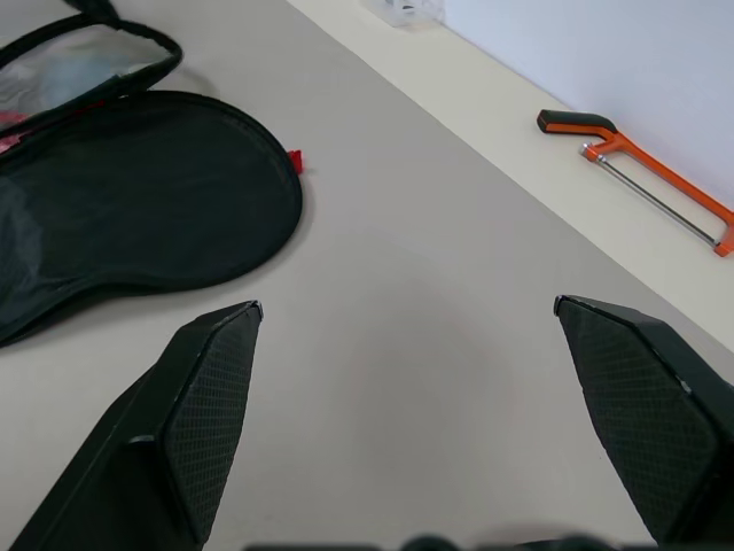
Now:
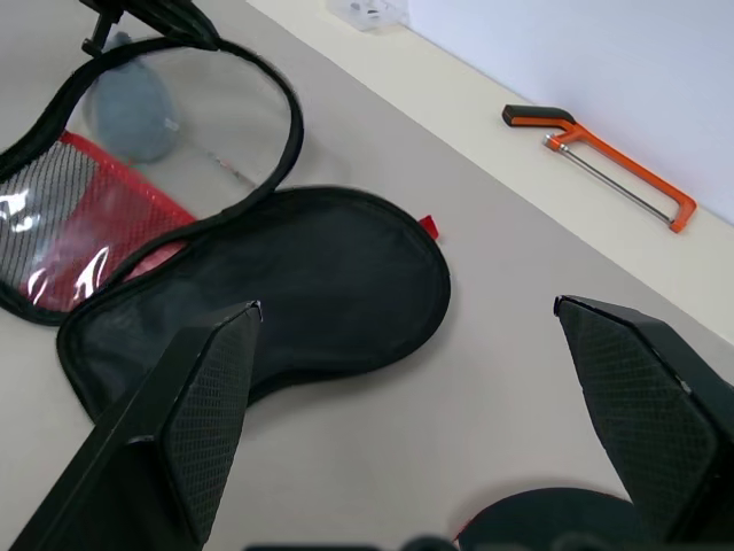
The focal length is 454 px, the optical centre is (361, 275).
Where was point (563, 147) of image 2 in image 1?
[601, 158]
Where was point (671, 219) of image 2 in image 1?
[716, 241]
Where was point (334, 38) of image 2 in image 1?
[366, 34]
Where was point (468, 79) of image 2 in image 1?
[504, 81]
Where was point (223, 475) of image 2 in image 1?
on the gripper
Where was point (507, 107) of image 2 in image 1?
[543, 112]
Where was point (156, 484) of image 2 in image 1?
on the gripper
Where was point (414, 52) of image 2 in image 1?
[449, 51]
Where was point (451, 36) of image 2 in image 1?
[488, 35]
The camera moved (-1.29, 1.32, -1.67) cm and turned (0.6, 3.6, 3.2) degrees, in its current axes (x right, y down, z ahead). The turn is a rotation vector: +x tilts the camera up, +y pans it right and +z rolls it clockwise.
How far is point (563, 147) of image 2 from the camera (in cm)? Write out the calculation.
Match in image 1: (601, 158)
Lens distortion: small
Without the rotation = (601, 158) rotated by (-0.6, -3.6, -3.2) degrees = (559, 154)
Disparity in y = 154 - 147 = 7 px, too small to triangulate
Depth: about 56.1 cm
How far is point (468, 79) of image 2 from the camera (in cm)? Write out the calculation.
Match in image 1: (504, 81)
Lens distortion: small
Without the rotation = (504, 81) rotated by (-0.6, -3.6, -3.2) degrees = (462, 83)
Disparity in x = 462 - 468 = -6 px, too small to triangulate
Depth: about 65.3 cm
